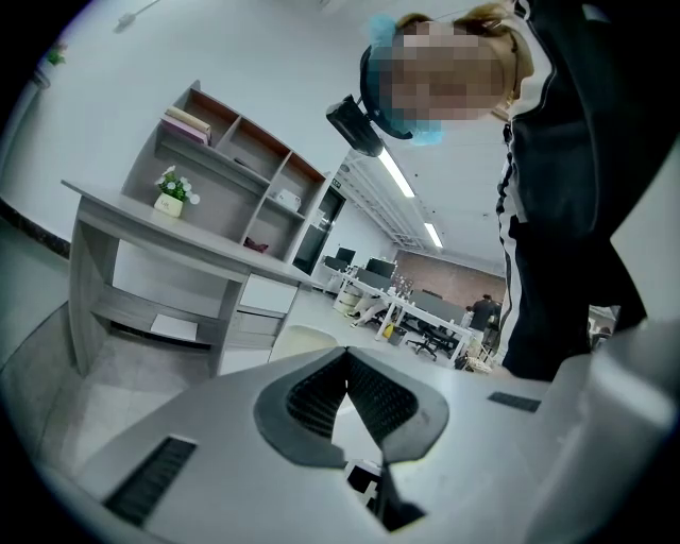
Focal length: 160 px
Under 4 metres from the camera, the spot at (413, 192)? Reply YES or NO.

YES

How distant is the spot at (435, 334) from the spot at (200, 248)? [m]

3.31 metres

What's the camera's distance to the spot at (200, 248)? [m]

0.38 metres

